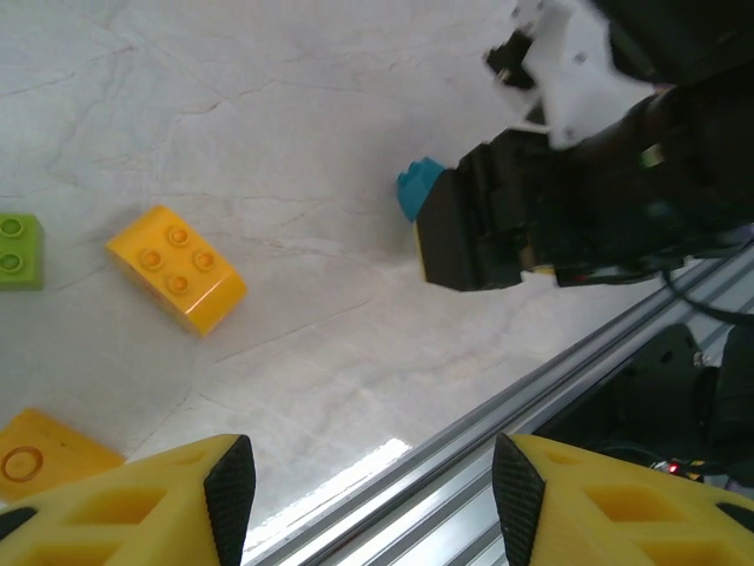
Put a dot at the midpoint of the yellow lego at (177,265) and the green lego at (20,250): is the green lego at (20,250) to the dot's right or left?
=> left
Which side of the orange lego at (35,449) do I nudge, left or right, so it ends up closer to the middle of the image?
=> left
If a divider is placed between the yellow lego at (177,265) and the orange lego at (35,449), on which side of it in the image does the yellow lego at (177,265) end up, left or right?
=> right
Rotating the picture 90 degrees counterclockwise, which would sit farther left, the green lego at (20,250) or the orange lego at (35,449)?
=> the green lego
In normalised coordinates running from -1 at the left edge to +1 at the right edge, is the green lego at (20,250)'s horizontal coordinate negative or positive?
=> negative
